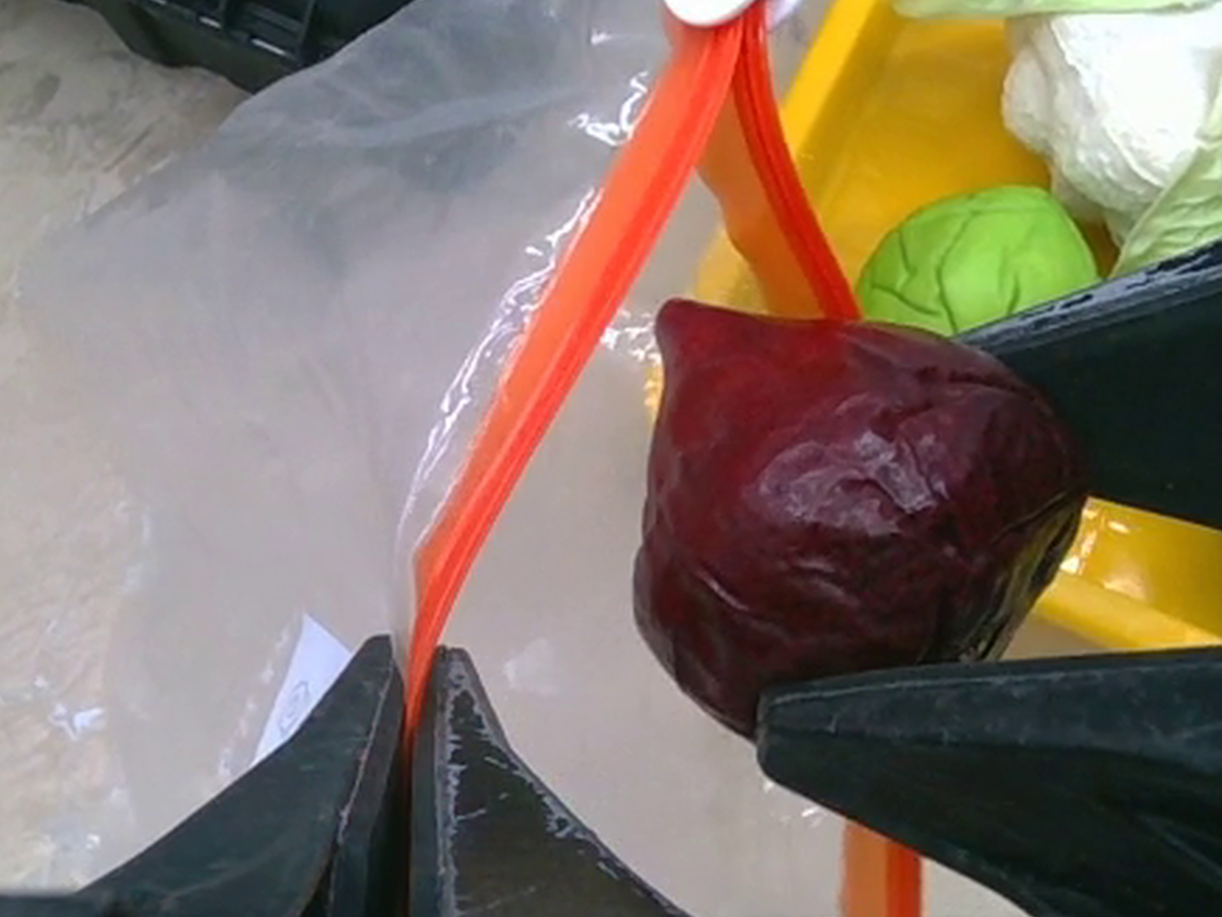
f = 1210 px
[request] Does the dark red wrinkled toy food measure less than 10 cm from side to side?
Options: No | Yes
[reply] Yes
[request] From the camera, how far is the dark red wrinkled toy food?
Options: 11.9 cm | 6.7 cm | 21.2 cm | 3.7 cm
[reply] 11.9 cm
